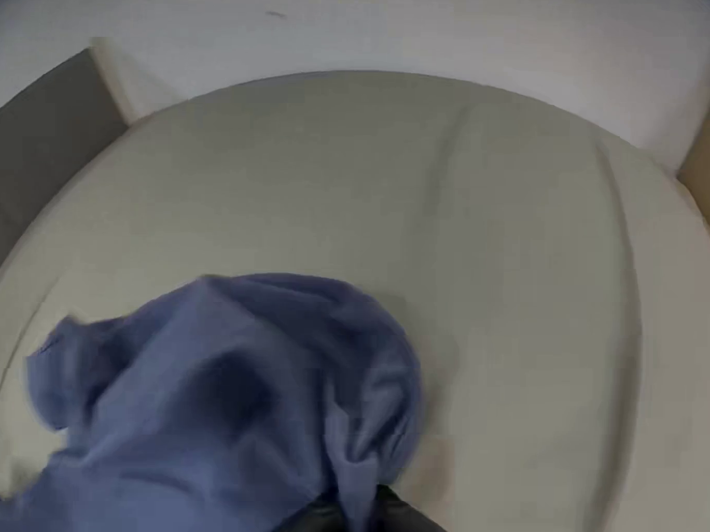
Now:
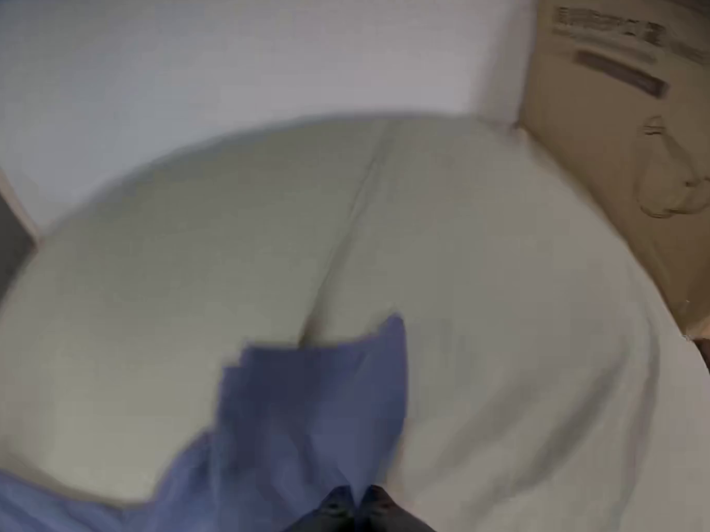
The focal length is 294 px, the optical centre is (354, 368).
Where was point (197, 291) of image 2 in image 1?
[514, 227]
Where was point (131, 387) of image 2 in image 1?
[429, 316]
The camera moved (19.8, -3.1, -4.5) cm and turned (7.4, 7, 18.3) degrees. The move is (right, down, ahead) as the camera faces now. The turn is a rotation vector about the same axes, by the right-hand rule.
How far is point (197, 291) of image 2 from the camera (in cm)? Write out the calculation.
Match in image 1: (514, 227)
Lens distortion: too large to triangulate
Depth by eye ≈ 23.8 cm
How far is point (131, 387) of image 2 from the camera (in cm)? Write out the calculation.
Match in image 1: (429, 316)
Lens distortion: too large to triangulate
Depth by eye ≈ 20.0 cm
